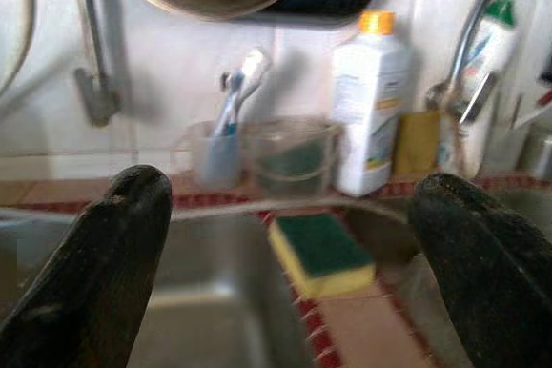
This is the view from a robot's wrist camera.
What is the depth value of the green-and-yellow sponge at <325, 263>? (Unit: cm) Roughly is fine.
35

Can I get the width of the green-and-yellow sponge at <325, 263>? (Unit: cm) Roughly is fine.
7

